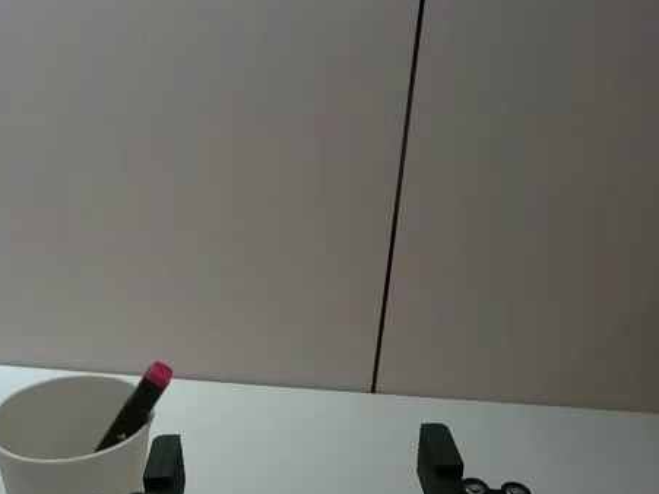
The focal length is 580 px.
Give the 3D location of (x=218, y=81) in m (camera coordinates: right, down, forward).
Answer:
(-0.092, -0.136, 0.475)

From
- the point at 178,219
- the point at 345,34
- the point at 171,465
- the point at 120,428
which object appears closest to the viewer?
the point at 171,465

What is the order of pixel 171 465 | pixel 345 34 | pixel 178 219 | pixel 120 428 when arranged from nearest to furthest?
pixel 171 465, pixel 120 428, pixel 345 34, pixel 178 219

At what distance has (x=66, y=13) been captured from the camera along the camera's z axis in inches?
17.93

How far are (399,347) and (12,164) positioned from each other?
39.1 centimetres

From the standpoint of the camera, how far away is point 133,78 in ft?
1.551

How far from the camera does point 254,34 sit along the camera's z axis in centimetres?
46.4

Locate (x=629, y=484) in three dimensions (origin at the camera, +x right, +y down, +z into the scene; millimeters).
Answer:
(244, 195, 475)

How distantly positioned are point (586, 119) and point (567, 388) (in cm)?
25.7

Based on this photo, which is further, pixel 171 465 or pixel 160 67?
pixel 160 67

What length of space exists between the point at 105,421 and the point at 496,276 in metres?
0.355

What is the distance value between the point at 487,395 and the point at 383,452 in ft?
0.483

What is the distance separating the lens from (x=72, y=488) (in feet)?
0.916

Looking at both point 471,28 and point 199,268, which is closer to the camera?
point 471,28

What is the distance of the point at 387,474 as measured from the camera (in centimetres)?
45.3

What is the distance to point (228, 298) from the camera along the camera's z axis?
1.761 feet

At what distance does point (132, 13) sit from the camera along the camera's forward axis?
457 mm

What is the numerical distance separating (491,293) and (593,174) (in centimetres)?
13.1

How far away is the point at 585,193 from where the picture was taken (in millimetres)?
509

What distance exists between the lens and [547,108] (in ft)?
1.594

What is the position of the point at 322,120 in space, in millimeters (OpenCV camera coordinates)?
(-7, -105, 486)

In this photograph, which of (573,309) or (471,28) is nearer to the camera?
(471,28)

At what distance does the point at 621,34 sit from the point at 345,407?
1.264ft
